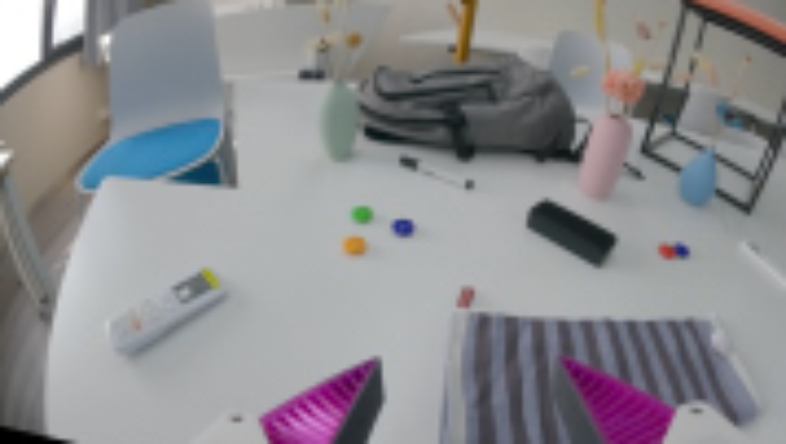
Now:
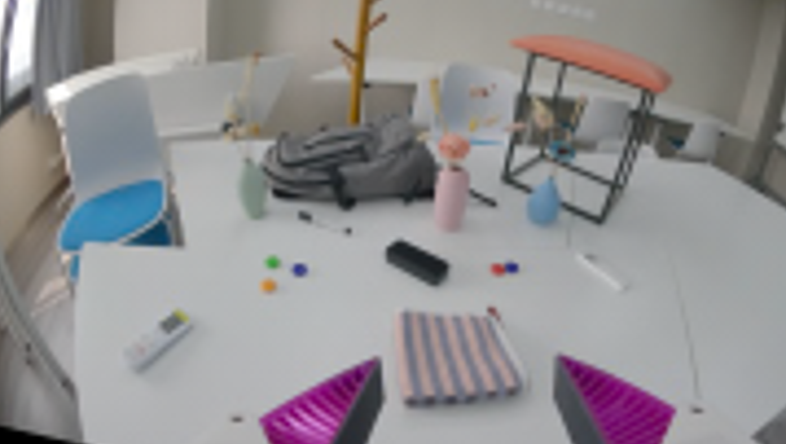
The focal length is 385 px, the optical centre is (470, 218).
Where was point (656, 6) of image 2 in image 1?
[753, 4]
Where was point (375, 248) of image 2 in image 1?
[511, 208]
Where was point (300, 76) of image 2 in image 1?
[387, 40]
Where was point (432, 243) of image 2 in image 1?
[587, 210]
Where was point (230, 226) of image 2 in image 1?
[304, 166]
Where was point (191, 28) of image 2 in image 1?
out of view
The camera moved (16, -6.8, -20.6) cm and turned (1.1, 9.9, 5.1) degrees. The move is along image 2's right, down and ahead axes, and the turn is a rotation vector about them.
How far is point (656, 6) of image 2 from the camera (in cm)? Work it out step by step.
In image 1: (753, 4)
Lens distortion: too large to triangulate
Depth by eye ≈ 286.7 cm
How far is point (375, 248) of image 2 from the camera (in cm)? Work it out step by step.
In image 1: (511, 208)
Lens distortion: small
Corrected for the turn = (511, 208) rotated by (-1.1, -9.9, -5.1) degrees = (444, 215)
Parallax in x = 444 − 375 = 69 px
Pixels from centre = 444 − 470 = -26 px
Depth = (focal length × move right − pixels from centre × move ahead) / parallax = (385 × 16 − (-26) × (-20.6)) / 69 = (6160 − 535.6) / 69 = 5624.4 / 69 = 81.5 cm
